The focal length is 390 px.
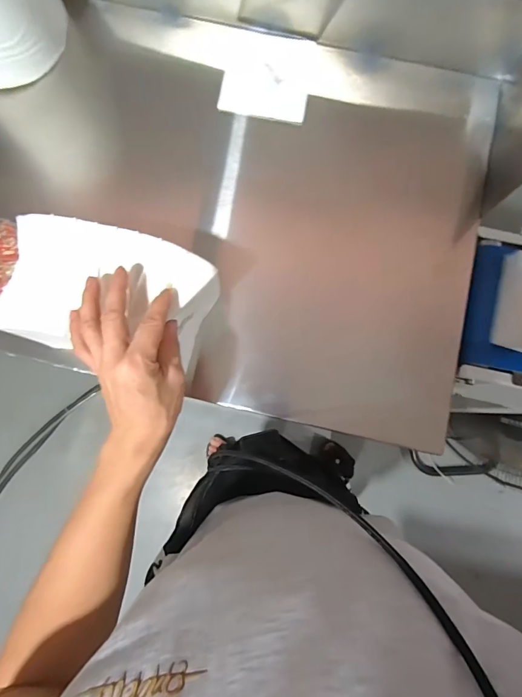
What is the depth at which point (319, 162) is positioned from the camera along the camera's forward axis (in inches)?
25.71

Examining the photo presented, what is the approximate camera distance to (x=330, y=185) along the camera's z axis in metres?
0.662

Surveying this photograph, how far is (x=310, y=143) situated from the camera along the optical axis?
2.111ft

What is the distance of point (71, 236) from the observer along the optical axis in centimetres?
37.6

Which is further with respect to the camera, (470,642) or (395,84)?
(395,84)

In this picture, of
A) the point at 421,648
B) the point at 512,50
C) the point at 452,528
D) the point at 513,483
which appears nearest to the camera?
the point at 421,648

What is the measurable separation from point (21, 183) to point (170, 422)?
0.594 metres

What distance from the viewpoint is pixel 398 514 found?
125.4cm

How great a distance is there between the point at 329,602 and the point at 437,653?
0.054 metres

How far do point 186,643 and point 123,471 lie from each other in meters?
0.156

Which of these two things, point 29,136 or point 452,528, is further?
point 452,528

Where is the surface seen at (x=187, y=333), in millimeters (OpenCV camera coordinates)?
(-82, -17, 441)

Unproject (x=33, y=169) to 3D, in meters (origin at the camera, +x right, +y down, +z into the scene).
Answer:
(-0.385, -0.302, 0.665)

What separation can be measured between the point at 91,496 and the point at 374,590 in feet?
0.772

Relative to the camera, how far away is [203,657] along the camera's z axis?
194mm

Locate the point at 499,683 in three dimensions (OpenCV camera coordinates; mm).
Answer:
(108, 152, 178)

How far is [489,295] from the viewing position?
48.7cm

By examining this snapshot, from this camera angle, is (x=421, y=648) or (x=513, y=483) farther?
(x=513, y=483)

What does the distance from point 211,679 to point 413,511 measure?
1.327 metres

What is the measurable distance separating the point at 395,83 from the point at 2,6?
1.743 ft

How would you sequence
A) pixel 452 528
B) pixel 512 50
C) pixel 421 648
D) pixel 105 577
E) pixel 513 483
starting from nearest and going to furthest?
pixel 421 648, pixel 105 577, pixel 512 50, pixel 513 483, pixel 452 528

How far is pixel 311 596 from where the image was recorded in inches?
8.54

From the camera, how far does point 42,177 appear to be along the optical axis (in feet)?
2.234
